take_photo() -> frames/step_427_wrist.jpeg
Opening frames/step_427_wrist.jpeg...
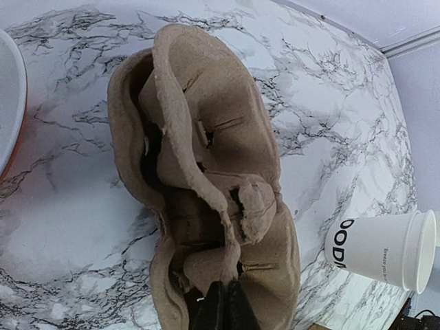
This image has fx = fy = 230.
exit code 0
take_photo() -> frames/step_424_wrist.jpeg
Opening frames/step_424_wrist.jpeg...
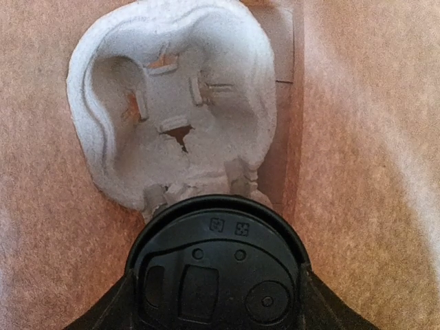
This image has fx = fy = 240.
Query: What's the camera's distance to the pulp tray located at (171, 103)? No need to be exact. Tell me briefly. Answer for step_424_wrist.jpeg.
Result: Roughly 12 cm.
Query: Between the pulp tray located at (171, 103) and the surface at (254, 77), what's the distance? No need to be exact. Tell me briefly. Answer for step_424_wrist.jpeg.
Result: Approximately 4 cm.
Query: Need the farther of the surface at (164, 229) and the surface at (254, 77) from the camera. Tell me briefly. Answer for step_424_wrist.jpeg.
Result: The surface at (254, 77) lies farther out.
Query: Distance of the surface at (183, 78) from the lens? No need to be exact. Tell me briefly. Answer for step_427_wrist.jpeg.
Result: Depth: 13 cm.
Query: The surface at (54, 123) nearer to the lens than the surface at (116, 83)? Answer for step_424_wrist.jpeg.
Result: Yes
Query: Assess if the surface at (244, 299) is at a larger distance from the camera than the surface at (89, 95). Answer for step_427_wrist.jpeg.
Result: No
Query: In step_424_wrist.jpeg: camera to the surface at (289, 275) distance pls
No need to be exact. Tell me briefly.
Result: Around 7 cm.
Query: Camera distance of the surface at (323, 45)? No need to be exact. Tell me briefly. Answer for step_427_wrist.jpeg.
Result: It's 31 cm away.
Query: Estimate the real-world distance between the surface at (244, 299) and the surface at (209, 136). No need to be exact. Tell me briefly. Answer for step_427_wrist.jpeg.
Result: That's roughly 12 cm.
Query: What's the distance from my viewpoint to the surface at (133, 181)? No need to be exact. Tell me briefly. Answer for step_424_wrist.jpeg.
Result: It's roughly 11 cm from the lens.
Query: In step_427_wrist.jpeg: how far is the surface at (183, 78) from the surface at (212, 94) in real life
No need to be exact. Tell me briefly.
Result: Close to 3 cm.
